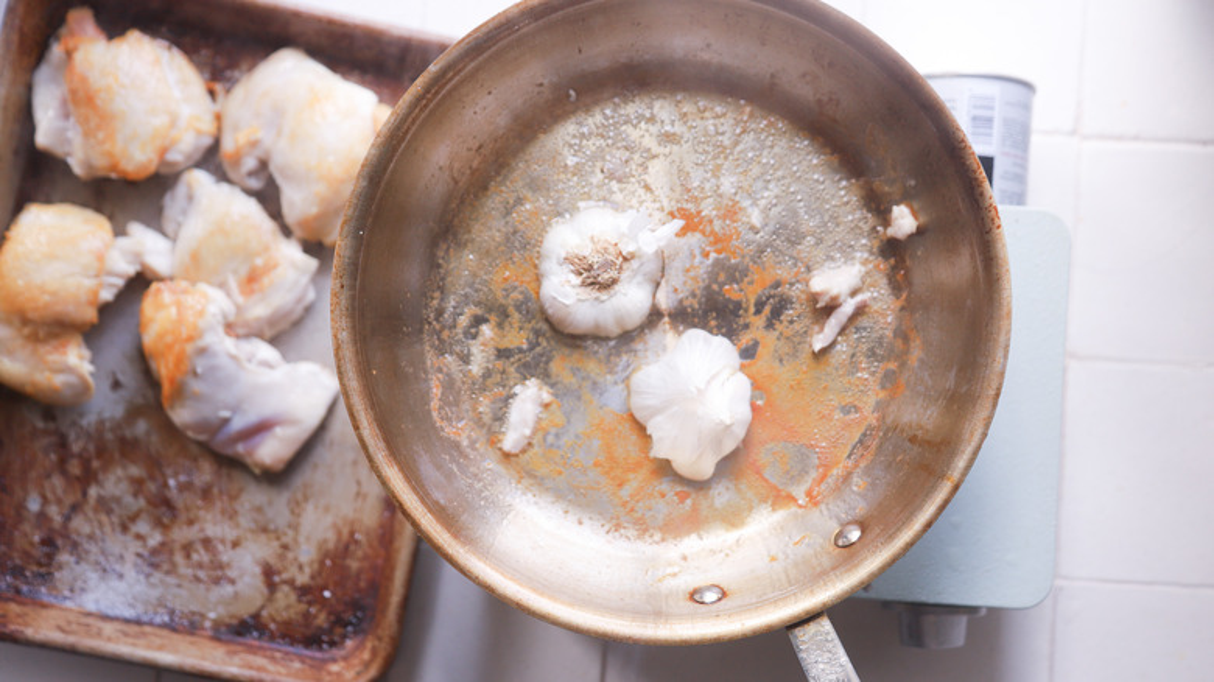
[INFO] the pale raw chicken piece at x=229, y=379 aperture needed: 5.7 centimetres.
